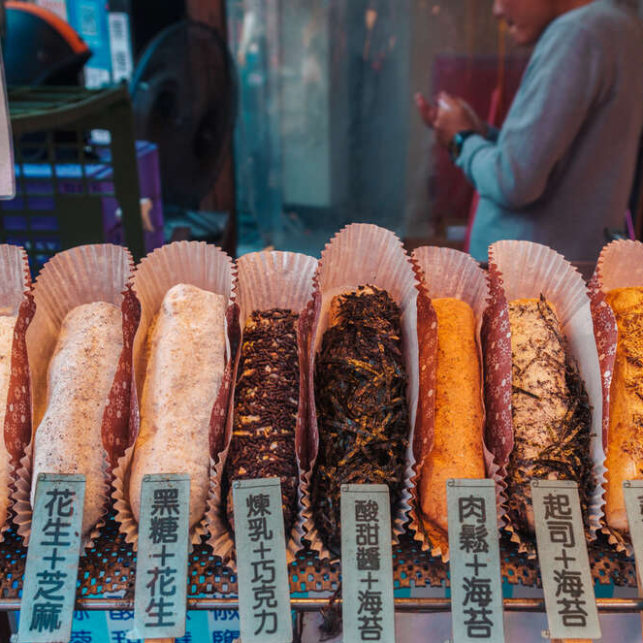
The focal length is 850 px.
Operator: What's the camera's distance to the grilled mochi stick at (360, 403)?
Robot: about 39.6 centimetres
